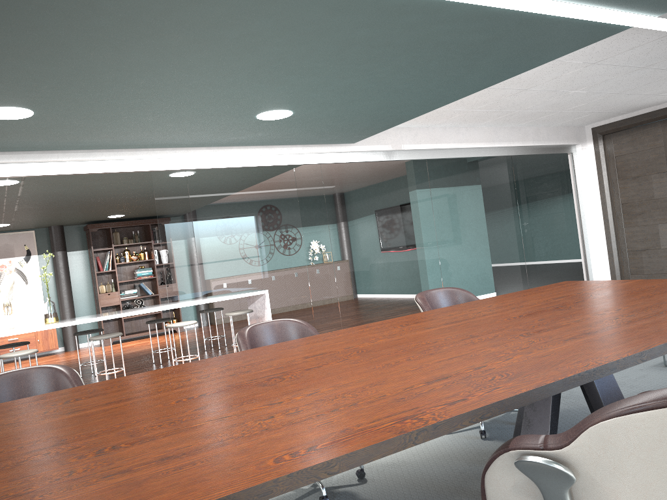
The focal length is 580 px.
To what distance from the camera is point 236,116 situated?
12.6 ft

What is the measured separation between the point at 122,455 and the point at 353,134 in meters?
4.06

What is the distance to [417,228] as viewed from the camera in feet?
19.3

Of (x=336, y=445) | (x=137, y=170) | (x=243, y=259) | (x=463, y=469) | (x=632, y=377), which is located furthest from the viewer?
(x=243, y=259)

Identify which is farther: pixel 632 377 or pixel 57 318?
pixel 57 318

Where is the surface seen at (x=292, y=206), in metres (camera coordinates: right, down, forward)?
(-0.37, -0.39, 5.18)

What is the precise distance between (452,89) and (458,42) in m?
0.95

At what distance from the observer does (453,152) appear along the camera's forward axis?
6.17 meters

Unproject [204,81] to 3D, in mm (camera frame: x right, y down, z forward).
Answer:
(-670, -880, 3006)

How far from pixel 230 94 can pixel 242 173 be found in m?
1.67

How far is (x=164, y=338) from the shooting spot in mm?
9370

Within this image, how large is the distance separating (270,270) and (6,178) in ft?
7.78

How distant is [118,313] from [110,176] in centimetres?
152

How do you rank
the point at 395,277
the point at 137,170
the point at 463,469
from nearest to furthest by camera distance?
the point at 463,469 → the point at 137,170 → the point at 395,277

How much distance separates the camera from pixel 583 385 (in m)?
2.26

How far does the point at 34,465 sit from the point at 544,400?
180 centimetres

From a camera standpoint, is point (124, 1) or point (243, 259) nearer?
point (124, 1)

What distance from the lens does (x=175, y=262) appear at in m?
4.63

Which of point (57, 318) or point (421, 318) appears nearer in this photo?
point (421, 318)

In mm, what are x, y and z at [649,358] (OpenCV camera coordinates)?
(835, 287, 1528)

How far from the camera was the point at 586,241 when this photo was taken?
7194mm

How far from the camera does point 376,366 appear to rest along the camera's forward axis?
175 centimetres

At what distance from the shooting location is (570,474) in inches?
42.0
